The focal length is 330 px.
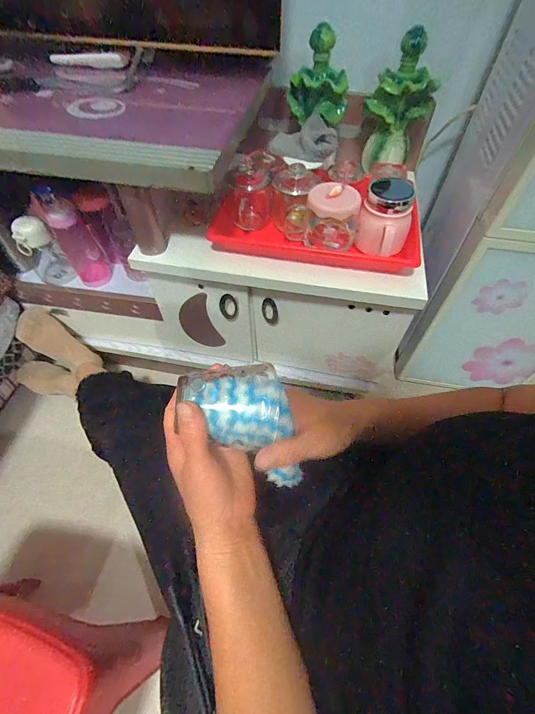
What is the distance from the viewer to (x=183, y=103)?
667 millimetres

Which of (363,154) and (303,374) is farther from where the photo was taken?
(303,374)

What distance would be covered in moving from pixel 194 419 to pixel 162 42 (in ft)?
2.44

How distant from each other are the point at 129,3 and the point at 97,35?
0.330ft

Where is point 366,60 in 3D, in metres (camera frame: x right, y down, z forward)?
(0.198, -0.594, 0.652)

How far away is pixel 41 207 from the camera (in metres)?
0.70

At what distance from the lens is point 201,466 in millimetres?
266

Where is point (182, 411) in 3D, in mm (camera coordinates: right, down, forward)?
(-66, 42, 260)

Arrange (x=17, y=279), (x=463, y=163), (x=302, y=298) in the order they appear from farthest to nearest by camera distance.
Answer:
(x=17, y=279)
(x=463, y=163)
(x=302, y=298)

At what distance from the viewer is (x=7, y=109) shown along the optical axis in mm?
643

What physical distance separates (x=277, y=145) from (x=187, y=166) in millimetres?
262

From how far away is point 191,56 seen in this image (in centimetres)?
62.2

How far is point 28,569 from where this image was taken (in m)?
0.71

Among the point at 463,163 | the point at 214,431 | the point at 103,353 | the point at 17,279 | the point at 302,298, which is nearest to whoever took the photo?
the point at 214,431

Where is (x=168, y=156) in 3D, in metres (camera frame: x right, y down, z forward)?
(-0.137, -0.278, 0.460)

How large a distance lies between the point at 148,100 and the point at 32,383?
722 mm

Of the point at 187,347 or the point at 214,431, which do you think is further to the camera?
the point at 187,347

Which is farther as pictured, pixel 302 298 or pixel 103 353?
pixel 103 353

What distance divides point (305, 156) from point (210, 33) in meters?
0.26

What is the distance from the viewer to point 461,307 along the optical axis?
26.76 inches

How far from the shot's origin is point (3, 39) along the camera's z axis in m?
0.65

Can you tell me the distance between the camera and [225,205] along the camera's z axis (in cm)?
60.5

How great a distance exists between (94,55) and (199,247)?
456 mm
